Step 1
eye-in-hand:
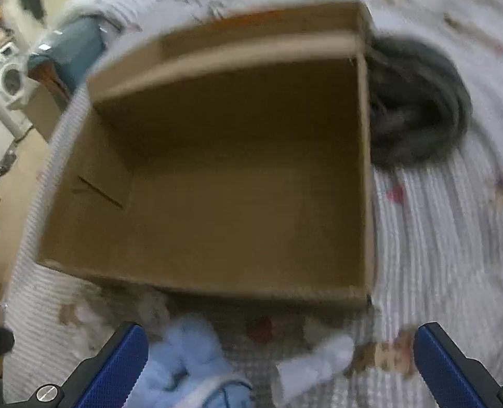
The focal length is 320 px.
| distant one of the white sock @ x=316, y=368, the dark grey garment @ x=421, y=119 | dark grey garment |
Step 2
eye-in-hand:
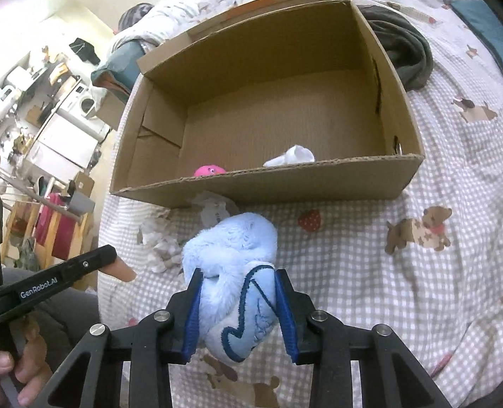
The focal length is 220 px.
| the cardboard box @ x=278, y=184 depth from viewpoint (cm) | 15 |
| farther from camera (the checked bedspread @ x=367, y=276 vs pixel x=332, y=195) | pixel x=332, y=195 |
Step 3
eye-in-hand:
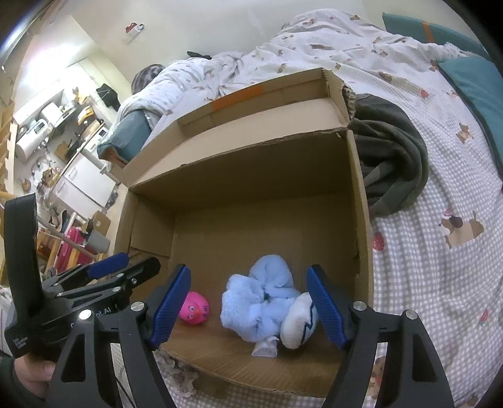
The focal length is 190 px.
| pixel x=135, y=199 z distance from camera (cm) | 25 |
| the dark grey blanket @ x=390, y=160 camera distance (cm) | 18 |
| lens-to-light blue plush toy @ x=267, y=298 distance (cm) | 17 |
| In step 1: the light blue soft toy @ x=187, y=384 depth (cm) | 19 |
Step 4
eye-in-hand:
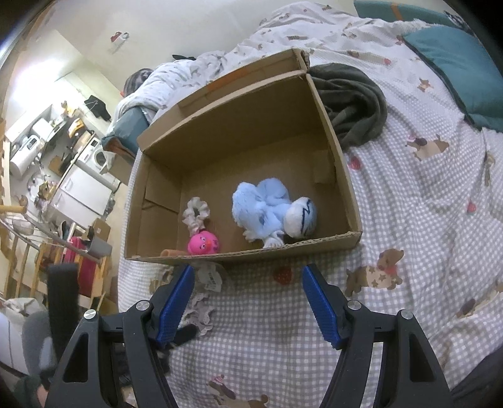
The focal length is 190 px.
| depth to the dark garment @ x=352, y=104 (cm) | 24 |
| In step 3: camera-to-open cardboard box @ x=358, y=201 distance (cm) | 11 |
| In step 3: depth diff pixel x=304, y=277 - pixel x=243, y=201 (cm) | -6 |
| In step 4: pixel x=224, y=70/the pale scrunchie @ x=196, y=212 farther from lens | pixel x=224, y=70 |
